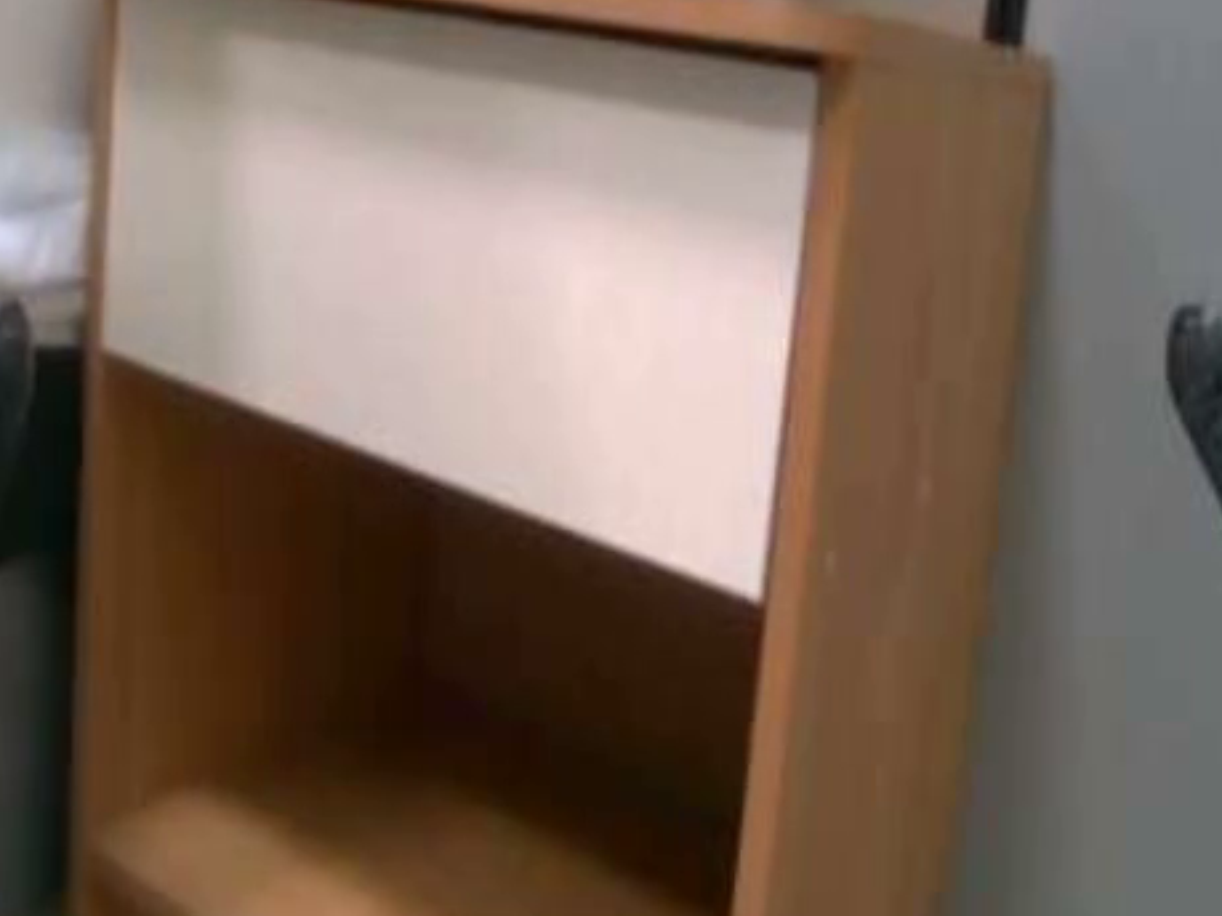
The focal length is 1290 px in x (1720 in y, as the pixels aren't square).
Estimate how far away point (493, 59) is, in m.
0.53
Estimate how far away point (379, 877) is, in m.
0.76
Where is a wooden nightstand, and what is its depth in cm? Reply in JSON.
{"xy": [552, 326], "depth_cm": 52.7}
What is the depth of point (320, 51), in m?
0.59
